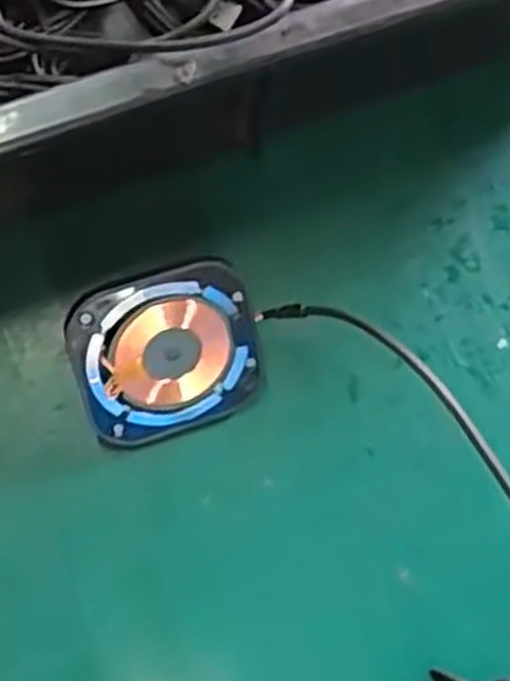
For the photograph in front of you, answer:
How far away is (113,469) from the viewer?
1.034 feet

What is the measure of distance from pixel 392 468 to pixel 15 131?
171 mm

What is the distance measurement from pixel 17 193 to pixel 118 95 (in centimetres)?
8.9

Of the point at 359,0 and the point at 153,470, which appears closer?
the point at 359,0

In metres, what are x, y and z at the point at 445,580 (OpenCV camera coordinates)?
(0.061, 0.076, 0.313)

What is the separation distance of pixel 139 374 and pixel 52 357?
0.04 meters

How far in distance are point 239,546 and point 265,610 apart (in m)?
0.02

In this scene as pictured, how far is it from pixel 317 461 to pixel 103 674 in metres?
0.10

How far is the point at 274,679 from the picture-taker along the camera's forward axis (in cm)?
30.9

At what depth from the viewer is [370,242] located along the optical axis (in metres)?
0.34

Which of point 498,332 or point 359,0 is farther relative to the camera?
point 498,332

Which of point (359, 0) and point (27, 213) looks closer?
point (359, 0)

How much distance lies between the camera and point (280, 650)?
31.1cm

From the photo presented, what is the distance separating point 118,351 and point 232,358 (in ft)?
0.13

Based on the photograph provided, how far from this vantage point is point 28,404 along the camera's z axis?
31.4 centimetres

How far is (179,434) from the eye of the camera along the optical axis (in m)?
0.32

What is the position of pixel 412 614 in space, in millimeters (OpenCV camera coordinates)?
(50, 86, 311)

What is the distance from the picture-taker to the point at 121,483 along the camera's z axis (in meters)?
0.32

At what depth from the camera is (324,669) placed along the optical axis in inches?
12.18

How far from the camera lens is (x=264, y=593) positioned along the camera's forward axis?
31.4 centimetres

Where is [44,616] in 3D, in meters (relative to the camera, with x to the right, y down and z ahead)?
(-0.069, 0.088, 0.306)
